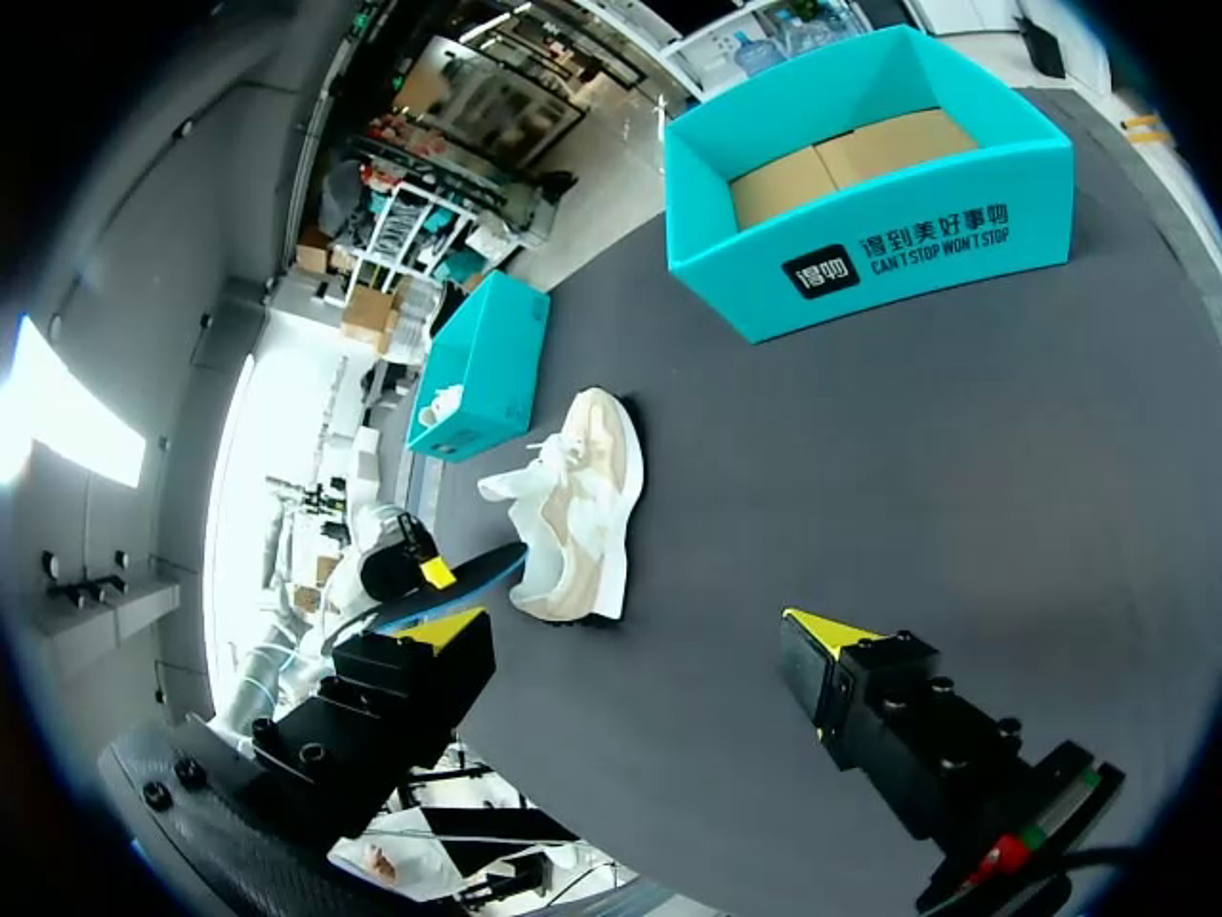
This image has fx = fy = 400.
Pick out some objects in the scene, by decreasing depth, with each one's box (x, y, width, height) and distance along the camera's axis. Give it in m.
- brown cardboard box: [315, 556, 25, 30]; 3.348 m
- white metal rack: [328, 181, 147, 127]; 3.300 m
- brown cardboard box: [292, 586, 29, 27]; 3.023 m
- brown cardboard box: [342, 285, 55, 63]; 2.220 m
- turquoise open box: [407, 271, 143, 189]; 0.648 m
- white beige sneaker: [477, 388, 166, 235]; 0.416 m
- brown cardboard box: [729, 147, 107, 82]; 0.378 m

